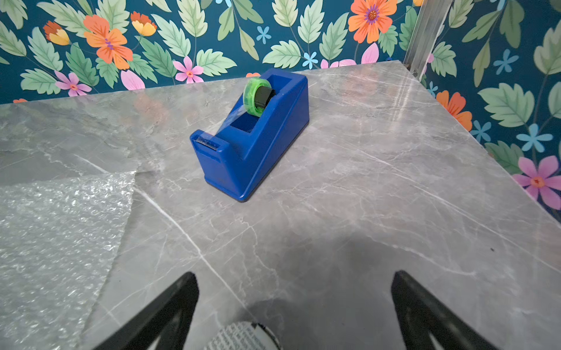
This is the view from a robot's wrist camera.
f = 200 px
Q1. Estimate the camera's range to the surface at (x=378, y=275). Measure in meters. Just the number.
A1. 0.161

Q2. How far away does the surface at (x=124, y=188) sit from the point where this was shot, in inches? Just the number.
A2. 9.4

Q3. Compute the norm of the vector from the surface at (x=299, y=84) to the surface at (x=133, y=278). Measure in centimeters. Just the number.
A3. 24.4

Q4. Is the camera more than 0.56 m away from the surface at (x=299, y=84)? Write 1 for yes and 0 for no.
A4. 0

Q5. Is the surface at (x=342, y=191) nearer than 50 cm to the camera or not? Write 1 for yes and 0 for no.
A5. 1

